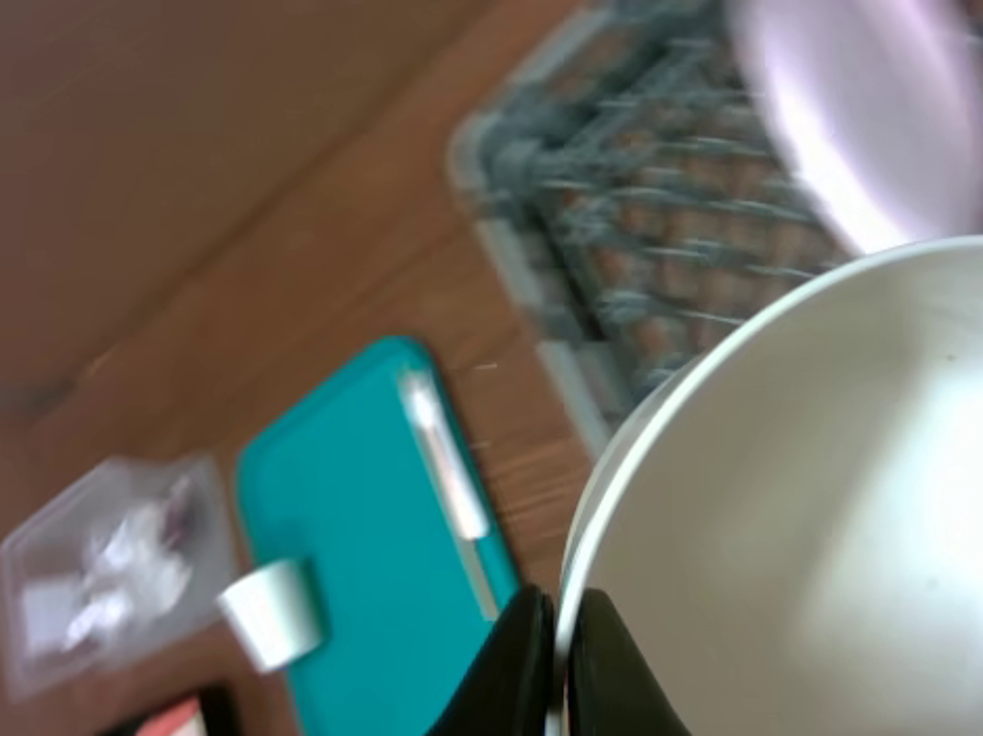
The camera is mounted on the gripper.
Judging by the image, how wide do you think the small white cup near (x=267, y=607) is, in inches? 3 in
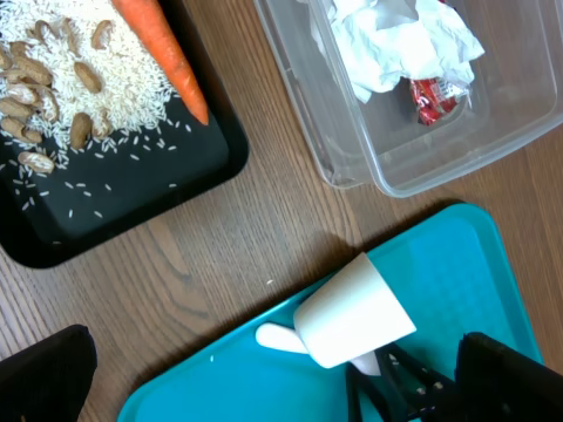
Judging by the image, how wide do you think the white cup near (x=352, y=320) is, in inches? 3 in
